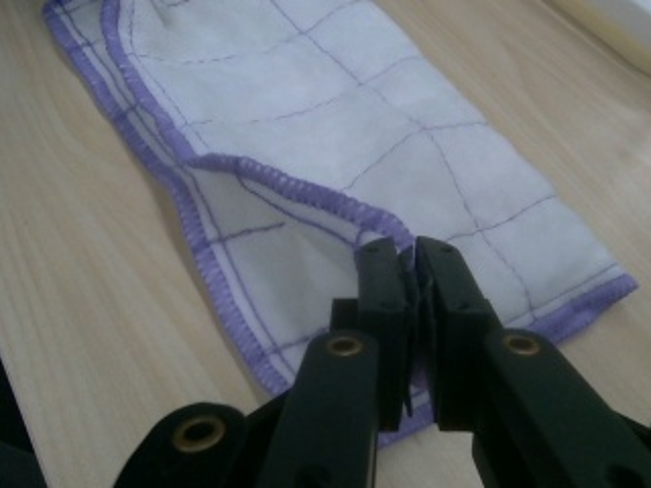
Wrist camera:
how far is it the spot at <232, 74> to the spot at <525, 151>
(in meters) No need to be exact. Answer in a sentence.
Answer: distance from the spot at <232, 74> to the spot at <525, 151> is roughly 0.14 meters
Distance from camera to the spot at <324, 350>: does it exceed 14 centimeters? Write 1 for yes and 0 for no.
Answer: 0
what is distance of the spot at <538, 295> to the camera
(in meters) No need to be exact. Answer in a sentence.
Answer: From where the picture was taken, the spot at <538, 295> is about 0.16 meters away.
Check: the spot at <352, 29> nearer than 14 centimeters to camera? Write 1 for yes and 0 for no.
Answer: 0
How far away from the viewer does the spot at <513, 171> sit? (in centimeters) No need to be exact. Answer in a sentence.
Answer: The camera is separated from the spot at <513, 171> by 18 centimeters.
